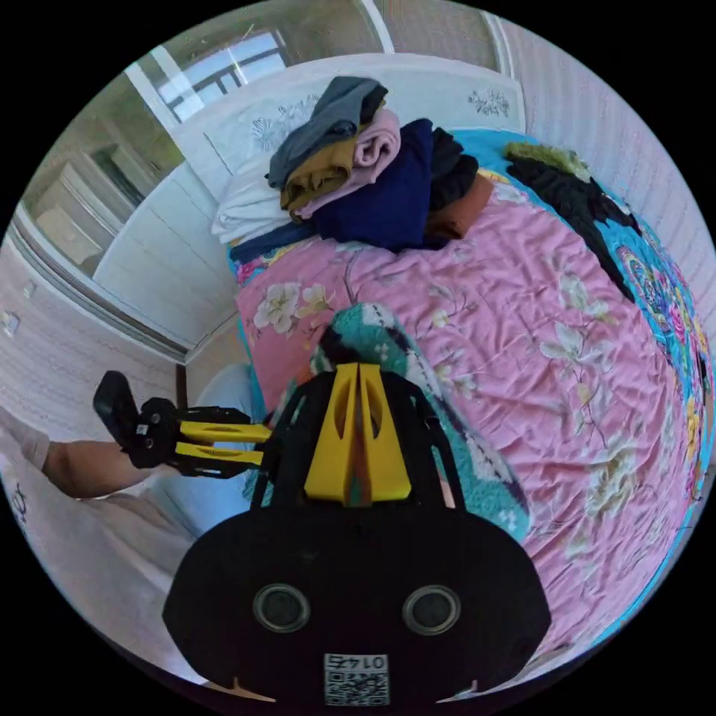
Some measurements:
I need the depth offset of point column 233, row 385 relative to point column 341, row 202, please. (Unit: cm)
Answer: Point column 233, row 385 is 9.3 centimetres farther back.
depth check: point column 390, row 297 beyond point column 383, row 497? Return a boolean.
Answer: True
How much distance separates the camera from point column 283, row 386, in cm?
Answer: Around 34.8 centimetres.
Point column 329, row 281 — depth, in cm?
Answer: It's roughly 37.9 centimetres from the lens.
How far is point column 515, row 279 from me, looking through this camera, in cm?
Answer: I'd estimate 29.1 centimetres.
